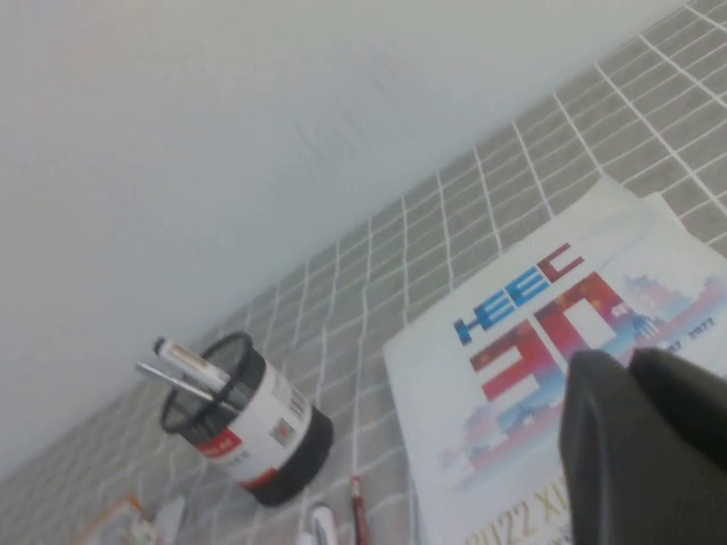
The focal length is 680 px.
Need depth of the HEEC booklet at x=534, y=341 from the camera.
Answer: ~0.411 meters
I want to know how far the spot at pixel x=261, y=229 is from the camera.
Answer: ~0.838 meters
What's nearer the camera in this picture, the spot at pixel x=620, y=65 or the spot at pixel x=609, y=187?
Answer: the spot at pixel x=609, y=187
The spot at pixel x=383, y=91 is how far from the camera?
Answer: ~0.750 meters
